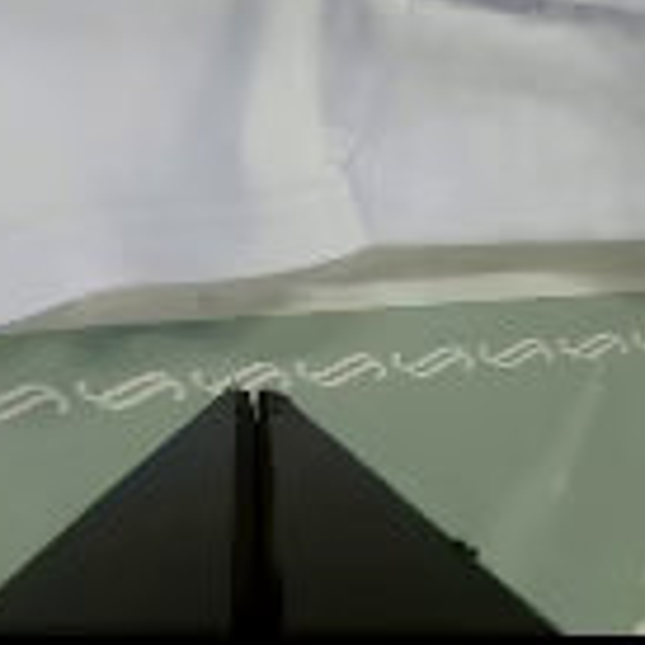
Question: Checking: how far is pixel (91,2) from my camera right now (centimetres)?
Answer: 29.7

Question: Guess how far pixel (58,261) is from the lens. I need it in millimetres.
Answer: 302

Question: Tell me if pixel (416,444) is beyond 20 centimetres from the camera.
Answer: Yes.

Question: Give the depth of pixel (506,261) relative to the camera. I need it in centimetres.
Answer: 38.2

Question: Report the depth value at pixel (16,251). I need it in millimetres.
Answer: 296

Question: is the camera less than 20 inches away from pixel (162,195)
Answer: Yes.

